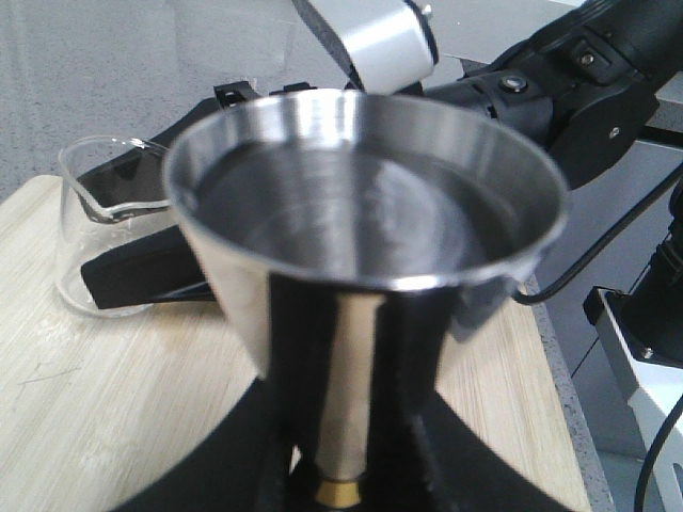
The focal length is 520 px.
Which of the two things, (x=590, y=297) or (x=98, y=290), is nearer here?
(x=98, y=290)

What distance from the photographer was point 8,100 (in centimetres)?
39.1

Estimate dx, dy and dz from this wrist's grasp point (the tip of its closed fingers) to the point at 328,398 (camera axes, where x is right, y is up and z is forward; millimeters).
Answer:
(-1, 11, -45)

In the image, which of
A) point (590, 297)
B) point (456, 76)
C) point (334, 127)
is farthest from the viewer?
point (456, 76)

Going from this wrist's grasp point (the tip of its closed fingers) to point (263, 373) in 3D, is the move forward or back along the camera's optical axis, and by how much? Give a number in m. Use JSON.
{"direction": "back", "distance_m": 0.040}

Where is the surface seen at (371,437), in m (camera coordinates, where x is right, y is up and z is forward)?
(0.004, -0.029, 0.076)

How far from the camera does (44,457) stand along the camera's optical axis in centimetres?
17.3

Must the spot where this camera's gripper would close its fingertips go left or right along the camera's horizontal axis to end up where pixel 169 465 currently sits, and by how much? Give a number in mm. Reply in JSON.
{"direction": "left", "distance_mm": 58}

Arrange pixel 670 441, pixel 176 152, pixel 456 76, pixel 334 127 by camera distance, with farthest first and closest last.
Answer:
pixel 456 76, pixel 670 441, pixel 334 127, pixel 176 152

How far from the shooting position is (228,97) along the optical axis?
0.254 m

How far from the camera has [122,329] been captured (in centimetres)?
22.0

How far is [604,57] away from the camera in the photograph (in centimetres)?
24.2

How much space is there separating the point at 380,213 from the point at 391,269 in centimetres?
1.2

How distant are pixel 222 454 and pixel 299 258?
0.147ft

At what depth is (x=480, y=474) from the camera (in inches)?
2.62

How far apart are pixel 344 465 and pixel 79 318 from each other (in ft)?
0.583

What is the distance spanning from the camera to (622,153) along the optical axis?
27.7 centimetres

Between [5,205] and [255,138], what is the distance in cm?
22.9

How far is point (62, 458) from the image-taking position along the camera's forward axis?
0.570 feet

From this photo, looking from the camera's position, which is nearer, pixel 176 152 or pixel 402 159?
pixel 176 152

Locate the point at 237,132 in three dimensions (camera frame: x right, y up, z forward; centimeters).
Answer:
(-1.9, 1.8, 9.5)

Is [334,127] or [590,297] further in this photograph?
[590,297]

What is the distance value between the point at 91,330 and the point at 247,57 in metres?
0.409

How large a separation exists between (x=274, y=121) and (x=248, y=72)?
455mm

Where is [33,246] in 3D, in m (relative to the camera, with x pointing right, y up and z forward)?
(-0.144, -0.006, 0.248)

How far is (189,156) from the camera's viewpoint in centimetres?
8.5

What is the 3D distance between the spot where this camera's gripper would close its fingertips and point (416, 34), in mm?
114
